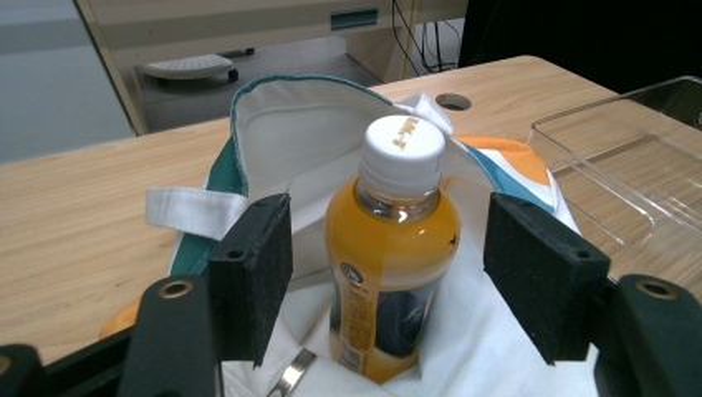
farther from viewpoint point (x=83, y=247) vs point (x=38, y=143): Point (x=38, y=143).
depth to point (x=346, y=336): 19 centimeters.
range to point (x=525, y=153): 28 centimeters.
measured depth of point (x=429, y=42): 177 centimeters.
